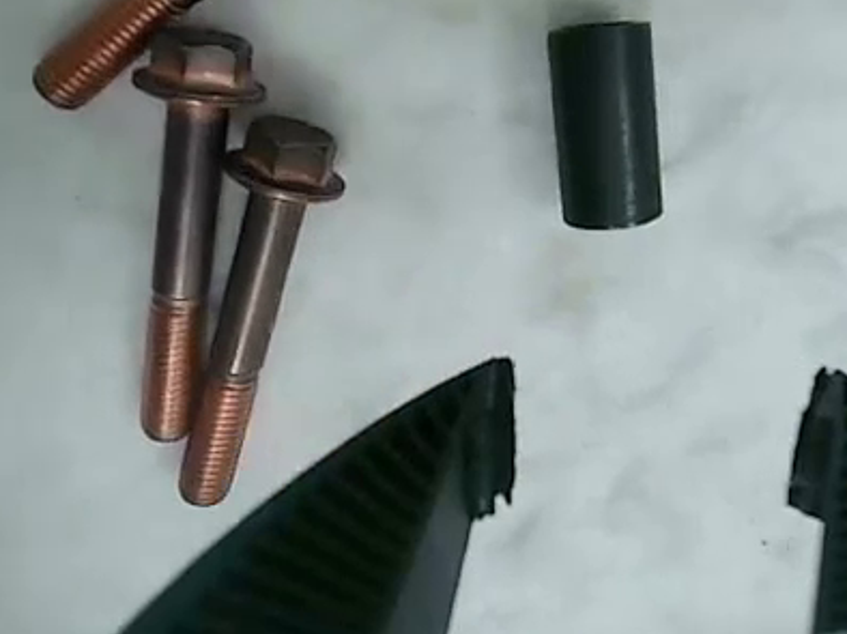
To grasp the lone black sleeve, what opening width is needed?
1.7 cm
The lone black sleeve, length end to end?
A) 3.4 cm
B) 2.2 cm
A)
